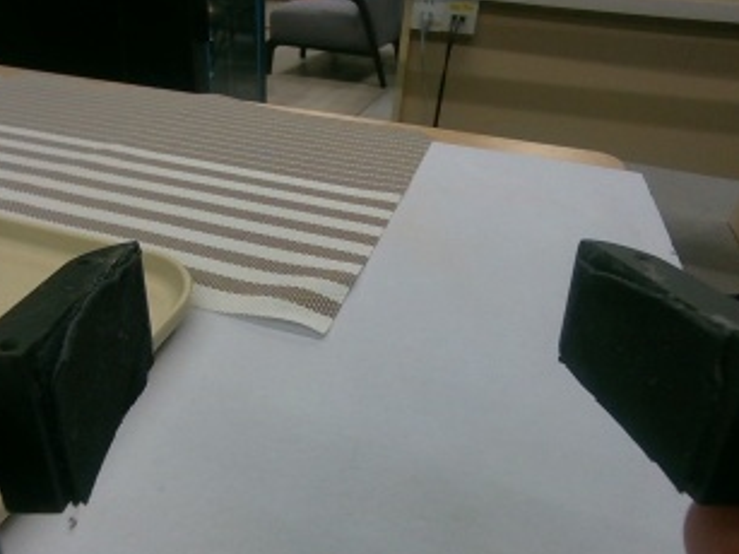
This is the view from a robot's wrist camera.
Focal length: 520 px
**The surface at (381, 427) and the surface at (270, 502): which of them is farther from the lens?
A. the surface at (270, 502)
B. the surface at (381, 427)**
B. the surface at (381, 427)

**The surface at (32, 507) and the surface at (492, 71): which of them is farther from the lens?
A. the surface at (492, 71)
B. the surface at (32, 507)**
A. the surface at (492, 71)

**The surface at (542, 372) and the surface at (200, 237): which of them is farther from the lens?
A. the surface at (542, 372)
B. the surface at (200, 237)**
B. the surface at (200, 237)

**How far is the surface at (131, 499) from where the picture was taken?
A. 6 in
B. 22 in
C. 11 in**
A. 6 in

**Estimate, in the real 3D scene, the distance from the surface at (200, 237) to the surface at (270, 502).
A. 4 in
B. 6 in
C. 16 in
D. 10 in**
B. 6 in

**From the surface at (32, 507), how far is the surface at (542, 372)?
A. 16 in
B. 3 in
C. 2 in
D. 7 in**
D. 7 in

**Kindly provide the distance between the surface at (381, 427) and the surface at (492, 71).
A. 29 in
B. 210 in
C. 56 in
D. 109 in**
C. 56 in

